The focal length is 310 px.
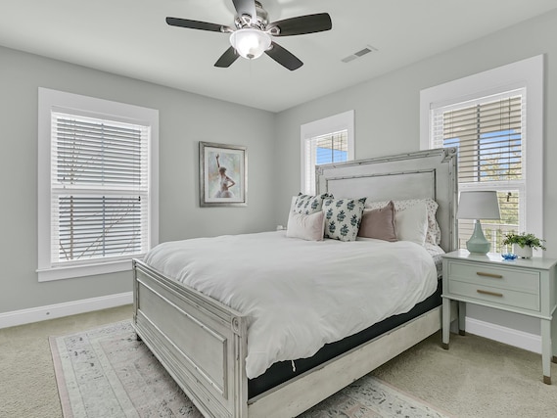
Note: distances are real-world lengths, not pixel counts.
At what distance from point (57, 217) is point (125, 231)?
71cm

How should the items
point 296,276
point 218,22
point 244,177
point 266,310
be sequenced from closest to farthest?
point 266,310, point 296,276, point 218,22, point 244,177

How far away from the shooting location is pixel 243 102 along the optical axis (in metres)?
4.59

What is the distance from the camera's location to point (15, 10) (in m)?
2.36

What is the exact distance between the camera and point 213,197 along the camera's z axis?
4.39m

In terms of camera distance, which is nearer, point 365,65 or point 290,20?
point 290,20

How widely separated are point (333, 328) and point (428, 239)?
175cm

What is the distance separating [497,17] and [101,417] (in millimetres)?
3956

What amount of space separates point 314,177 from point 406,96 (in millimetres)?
1653

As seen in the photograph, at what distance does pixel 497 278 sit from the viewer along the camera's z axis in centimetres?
225

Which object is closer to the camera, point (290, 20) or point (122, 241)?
point (290, 20)

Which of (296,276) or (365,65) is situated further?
(365,65)

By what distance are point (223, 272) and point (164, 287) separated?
619 mm

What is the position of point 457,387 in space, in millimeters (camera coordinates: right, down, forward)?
(1154, 1150, 1999)

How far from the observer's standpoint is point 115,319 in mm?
3143

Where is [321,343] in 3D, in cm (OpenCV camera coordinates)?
(21, 67, 153)

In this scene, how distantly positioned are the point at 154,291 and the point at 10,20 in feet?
8.30

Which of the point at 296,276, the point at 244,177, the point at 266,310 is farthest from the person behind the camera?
the point at 244,177

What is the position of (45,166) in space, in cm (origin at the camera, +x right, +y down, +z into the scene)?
(-240, -43, 311)

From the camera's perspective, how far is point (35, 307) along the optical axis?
121 inches

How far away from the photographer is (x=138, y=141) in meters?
3.76

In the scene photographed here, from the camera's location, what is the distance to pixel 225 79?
147 inches

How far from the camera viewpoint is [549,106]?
244 centimetres
